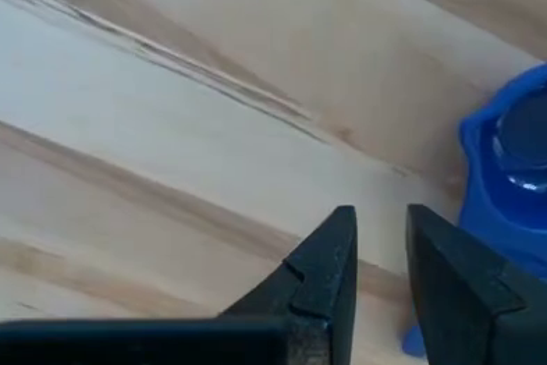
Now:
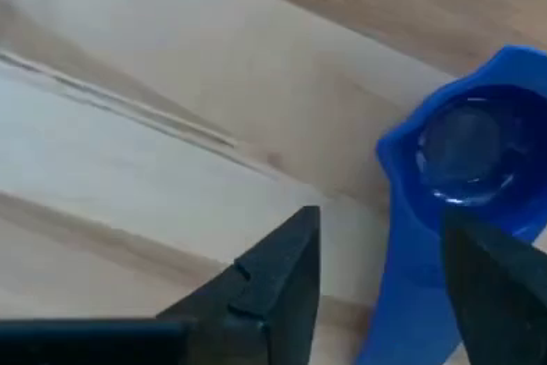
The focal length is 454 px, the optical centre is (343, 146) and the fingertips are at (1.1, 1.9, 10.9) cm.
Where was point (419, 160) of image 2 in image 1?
[495, 144]
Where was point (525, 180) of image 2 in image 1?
out of view
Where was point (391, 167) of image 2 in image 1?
[472, 151]
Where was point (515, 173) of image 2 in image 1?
out of view
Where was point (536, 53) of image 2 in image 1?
out of view
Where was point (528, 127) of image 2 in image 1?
out of view
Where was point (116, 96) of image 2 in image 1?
[195, 63]
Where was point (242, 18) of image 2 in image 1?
out of view
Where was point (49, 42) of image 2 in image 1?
[132, 5]
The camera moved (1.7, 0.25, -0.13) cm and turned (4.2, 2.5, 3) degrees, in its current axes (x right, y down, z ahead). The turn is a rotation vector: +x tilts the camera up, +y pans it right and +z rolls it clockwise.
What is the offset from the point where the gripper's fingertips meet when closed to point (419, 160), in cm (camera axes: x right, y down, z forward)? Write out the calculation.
In image 1: (495, 144)
Lens distortion: small
Without the rotation = (495, 144) rotated by (-4.2, -2.5, -3) degrees = (474, 170)
Disparity in x = 474 - 419 = 55 px
Pixels from centre = 474 - 343 = 131 px
Depth = (focal length * move right - pixels from centre * move ahead) / disparity = (454 * 1.7 - 131 * (-0.13)) / 55 = (771.8 - (-17.03)) / 55 = 788.83 / 55 = 14.3 cm
Right of the camera = (x - centre x) * depth / focal length = (419 - 343) * 14.3 / 454 = 2.4 cm
Down from the camera = (y - centre y) * depth / focal length = (160 - 146) * 14.3 / 454 = 0.4 cm
Offset = (right, down, depth) - fingertips = (2.4, 0.4, 14.3) - (1.1, 1.9, 10.9) = (1.3, -1.5, 3.4) cm
Would closing now pinch that exact spot? no
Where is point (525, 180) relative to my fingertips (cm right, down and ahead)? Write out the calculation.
In image 1: out of view, so can't triangulate
Estimated depth ~ 14.0 cm
Right of the camera = (x - centre x) * depth / focal length = (525 - 343) * 14.0 / 454 = 5.6 cm
Down from the camera = (y - centre y) * depth / focal length = (180 - 146) * 14.0 / 454 = 1.0 cm
Offset = (right, down, depth) - fingertips = (5.6, 1.0, 14.0) - (1.1, 1.9, 10.9) = (4.5, -0.9, 3.1) cm
Would closing now pinch that exact spot? no
